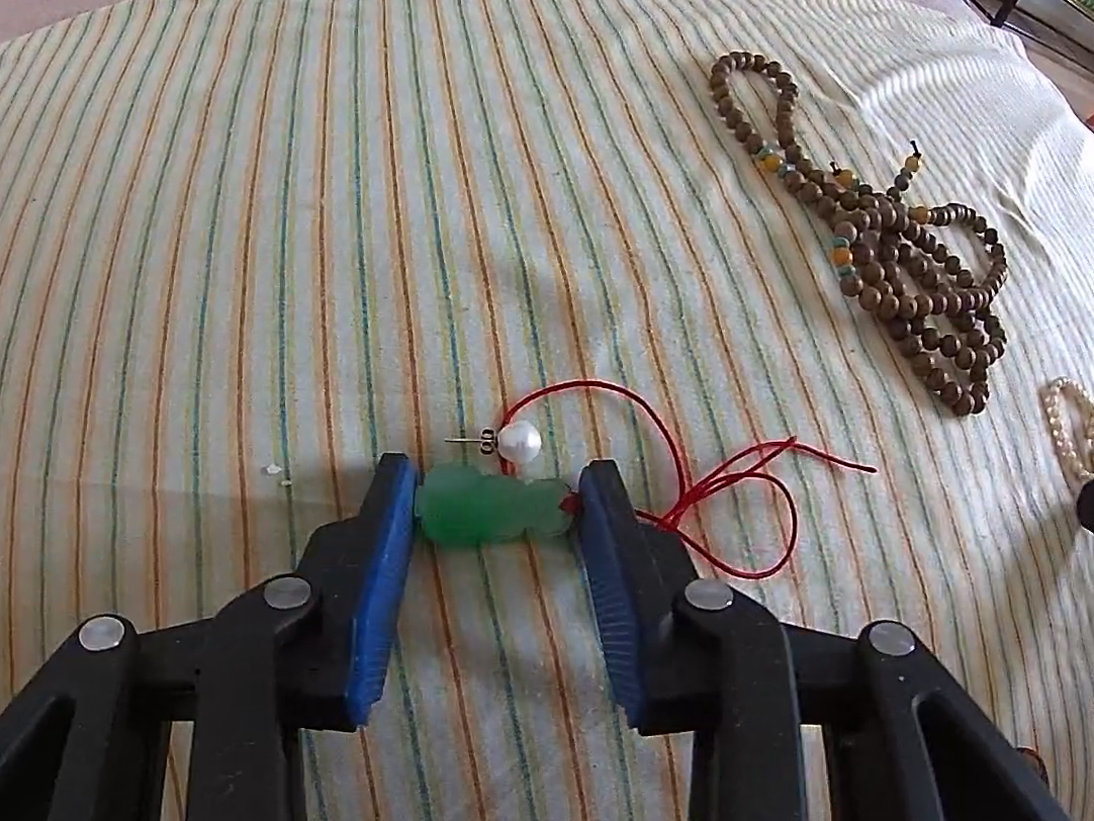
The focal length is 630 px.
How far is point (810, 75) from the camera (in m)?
0.219
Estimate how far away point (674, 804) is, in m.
0.090
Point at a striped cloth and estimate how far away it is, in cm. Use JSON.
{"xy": [307, 216], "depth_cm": 15.0}
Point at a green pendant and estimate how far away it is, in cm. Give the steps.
Position in the image: (465, 509)
Endpoints: (493, 473), (493, 542)
Apparent size = 542 − 473 = 69 px
Actual size ≈ 1.3 cm
Distance = focal length × actual size ÷ apparent size = 630 × 1.3 ÷ 69 = 11.9 cm
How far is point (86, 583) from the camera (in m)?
0.098
